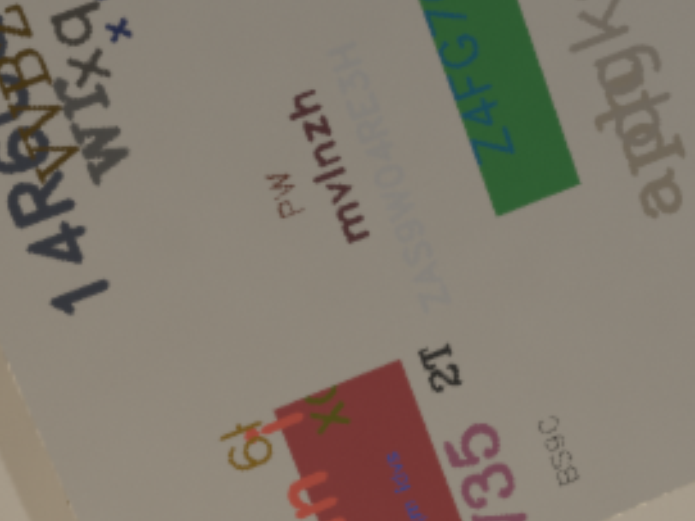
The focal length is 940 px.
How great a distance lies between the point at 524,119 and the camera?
0.696 feet

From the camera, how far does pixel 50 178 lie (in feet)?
0.657

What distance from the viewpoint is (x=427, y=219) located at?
0.689 feet

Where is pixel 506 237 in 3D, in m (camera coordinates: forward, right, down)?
(0.212, 0.036, -0.005)

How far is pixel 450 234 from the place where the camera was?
0.211 m

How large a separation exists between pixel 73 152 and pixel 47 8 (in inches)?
1.17

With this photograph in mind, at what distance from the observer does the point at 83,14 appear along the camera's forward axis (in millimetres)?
200

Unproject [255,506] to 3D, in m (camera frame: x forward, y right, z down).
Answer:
(0.207, -0.021, 0.055)

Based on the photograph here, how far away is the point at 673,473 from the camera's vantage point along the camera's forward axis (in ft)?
0.716

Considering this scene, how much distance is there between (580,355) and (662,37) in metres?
0.074

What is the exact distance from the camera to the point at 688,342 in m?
0.218

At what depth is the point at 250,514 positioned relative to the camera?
20.6cm

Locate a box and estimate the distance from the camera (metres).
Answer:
(342, 196), 0.208 metres
